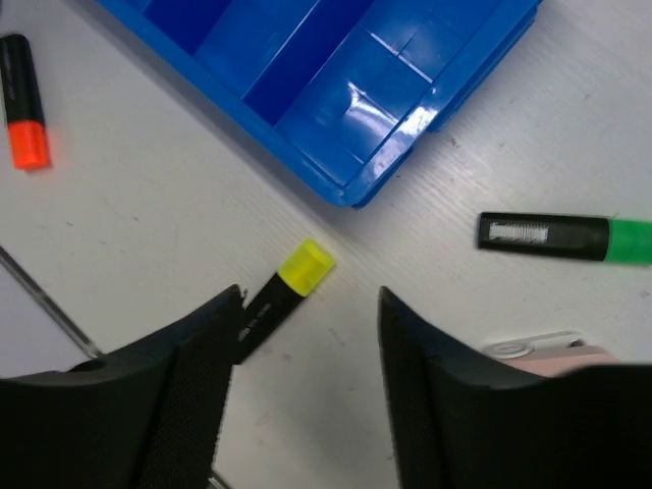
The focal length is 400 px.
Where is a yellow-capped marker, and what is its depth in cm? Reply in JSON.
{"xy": [300, 275], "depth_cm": 26.8}
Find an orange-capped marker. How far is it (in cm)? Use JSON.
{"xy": [23, 111], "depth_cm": 30.4}
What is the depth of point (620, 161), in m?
0.244
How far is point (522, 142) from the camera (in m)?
0.254
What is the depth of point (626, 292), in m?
0.246
